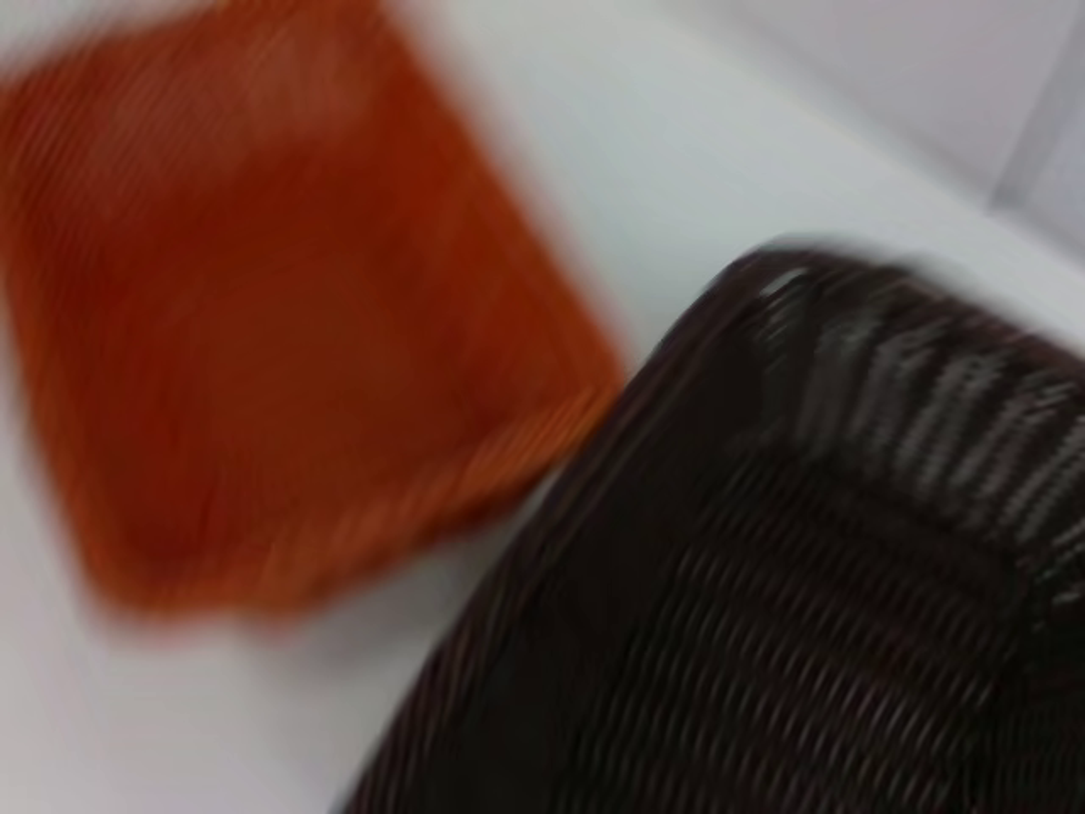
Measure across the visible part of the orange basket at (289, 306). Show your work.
Actual span ≈ 19.4 cm
Edges: (24, 389), (512, 199)
Span in pixels = √((512 - 24)² + (389 - 199)²) = 524 px
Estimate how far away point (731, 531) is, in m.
0.42
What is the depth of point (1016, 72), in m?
0.47
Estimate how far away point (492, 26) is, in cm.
62.2
